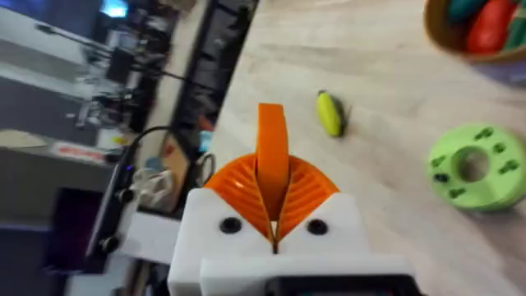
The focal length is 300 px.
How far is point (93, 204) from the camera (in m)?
1.728
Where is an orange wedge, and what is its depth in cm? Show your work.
Location: (273, 148)
Edges: (256, 161), (288, 161)
Apparent size = 288 - 256 = 32 px
True size: about 1.9 cm
Depth = focal length * true size / apparent size = 300 * 1.9 / 32 = 17.8 cm
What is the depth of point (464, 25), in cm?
30.9
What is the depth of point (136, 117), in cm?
375.9
